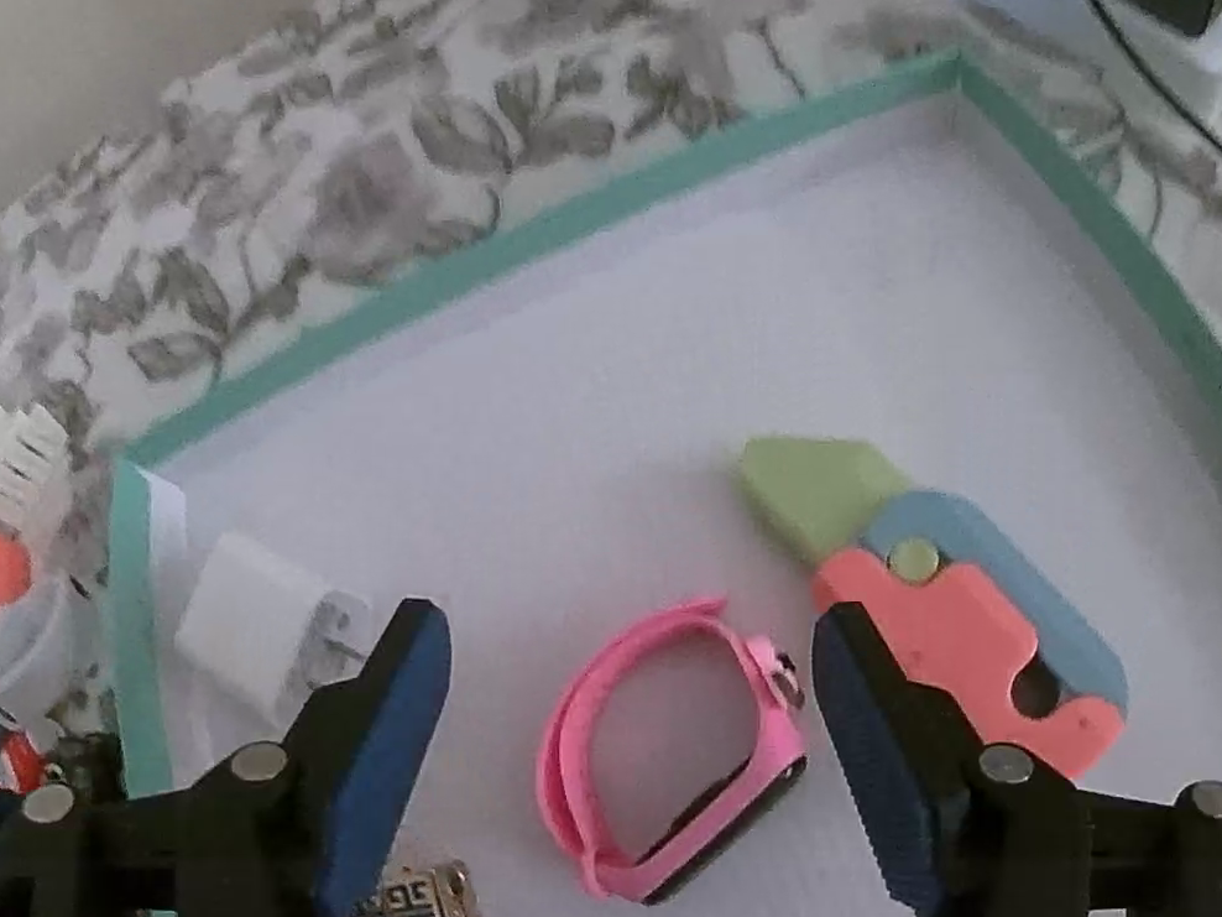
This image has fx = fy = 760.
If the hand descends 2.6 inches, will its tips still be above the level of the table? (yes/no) no
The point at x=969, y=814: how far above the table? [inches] 3.4
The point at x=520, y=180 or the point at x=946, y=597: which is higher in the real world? point at x=946, y=597
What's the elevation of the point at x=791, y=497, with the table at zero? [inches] 0.6
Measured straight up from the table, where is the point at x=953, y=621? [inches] 0.9
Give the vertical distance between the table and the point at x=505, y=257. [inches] 0.9
